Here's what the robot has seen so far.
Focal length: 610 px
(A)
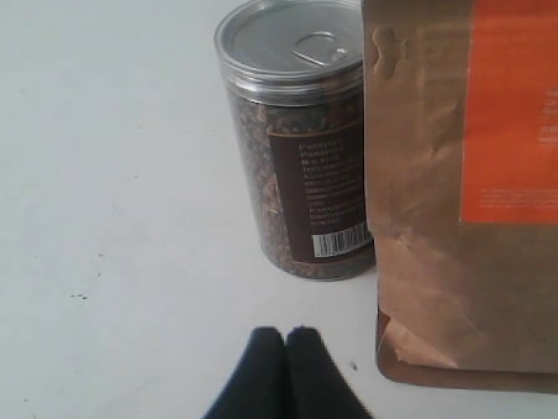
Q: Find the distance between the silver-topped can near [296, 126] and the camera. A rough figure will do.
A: Relative to the camera, the silver-topped can near [296, 126] sits at a depth of 24 centimetres.
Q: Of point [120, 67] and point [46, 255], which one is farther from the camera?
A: Measured from the camera, the farther of point [46, 255] and point [120, 67] is point [120, 67].
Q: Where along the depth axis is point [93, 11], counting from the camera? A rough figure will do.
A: Point [93, 11] has a depth from the camera of 60 centimetres.
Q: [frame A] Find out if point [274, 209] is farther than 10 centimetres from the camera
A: Yep.
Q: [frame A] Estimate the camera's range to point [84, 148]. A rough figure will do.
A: Point [84, 148] is at a depth of 43 centimetres.
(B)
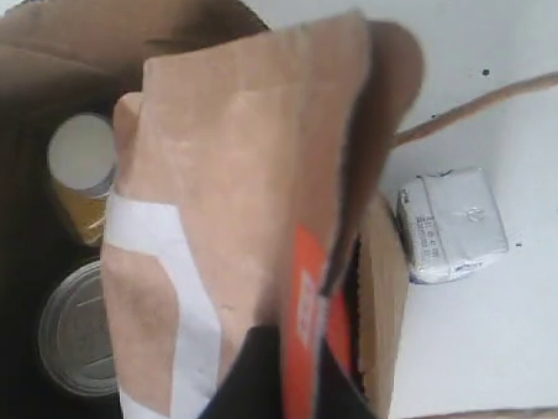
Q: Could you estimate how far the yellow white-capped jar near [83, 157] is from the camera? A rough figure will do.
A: The yellow white-capped jar near [83, 157] lies at roughly 28 centimetres from the camera.
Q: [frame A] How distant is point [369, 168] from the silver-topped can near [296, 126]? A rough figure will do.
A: The real-world distance between the silver-topped can near [296, 126] and point [369, 168] is approximately 5 centimetres.
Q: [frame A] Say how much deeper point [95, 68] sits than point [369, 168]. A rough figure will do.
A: How much farther point [95, 68] is than point [369, 168] from the camera: 31 centimetres.
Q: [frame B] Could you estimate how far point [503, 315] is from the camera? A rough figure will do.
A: The estimated depth of point [503, 315] from the camera is 37 centimetres.
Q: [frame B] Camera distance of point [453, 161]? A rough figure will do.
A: From the lens, point [453, 161] is about 39 centimetres away.
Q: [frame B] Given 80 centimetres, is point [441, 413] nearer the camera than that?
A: Yep.
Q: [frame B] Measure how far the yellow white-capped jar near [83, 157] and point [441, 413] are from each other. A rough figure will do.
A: distance from the yellow white-capped jar near [83, 157] to point [441, 413] is roughly 26 centimetres
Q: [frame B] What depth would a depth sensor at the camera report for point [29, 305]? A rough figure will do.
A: Point [29, 305] lies at roughly 33 centimetres from the camera.
